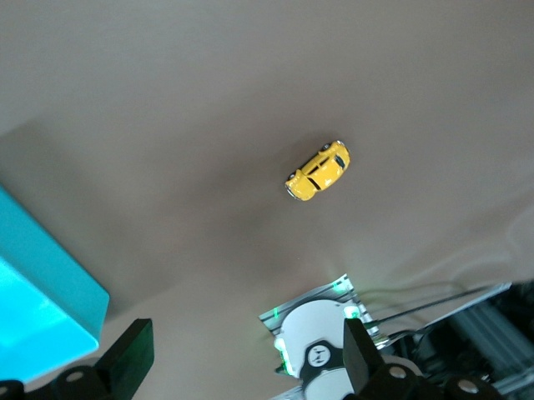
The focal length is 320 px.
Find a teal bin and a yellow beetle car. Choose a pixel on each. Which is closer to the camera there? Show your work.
Teal bin: pixel (52, 303), depth ≈ 43.3 cm
Yellow beetle car: pixel (327, 166), depth ≈ 47.9 cm
Depths: 43.3 < 47.9
Closer to the camera: teal bin
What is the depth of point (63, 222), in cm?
49.1
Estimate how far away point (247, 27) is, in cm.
40.6
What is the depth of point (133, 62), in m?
0.404
